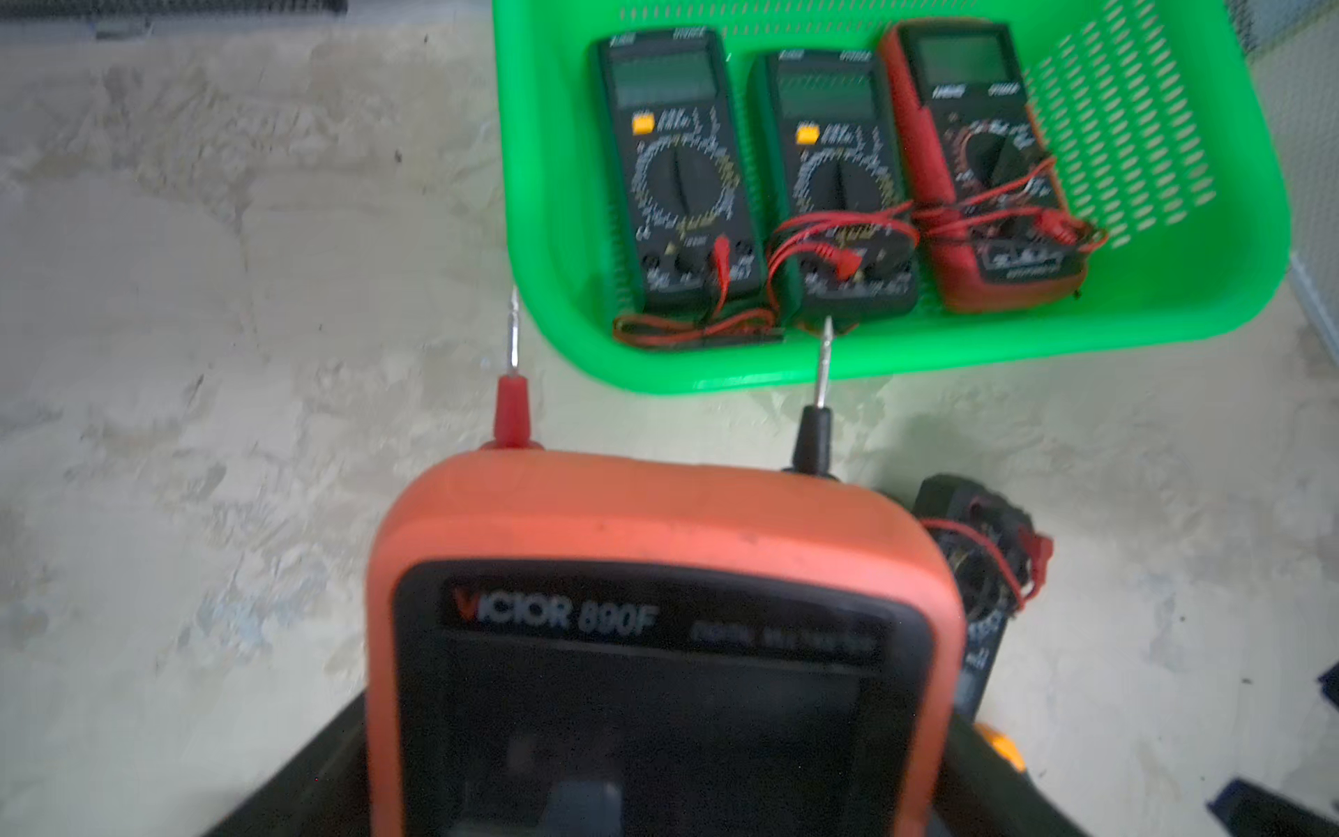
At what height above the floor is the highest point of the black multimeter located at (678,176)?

about 3.8 centimeters

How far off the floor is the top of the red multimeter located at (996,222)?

about 4.9 centimeters

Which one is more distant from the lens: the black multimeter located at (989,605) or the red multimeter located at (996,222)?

the red multimeter

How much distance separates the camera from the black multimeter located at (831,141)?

about 28.1 centimeters

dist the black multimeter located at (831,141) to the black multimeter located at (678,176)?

about 9.6 centimeters

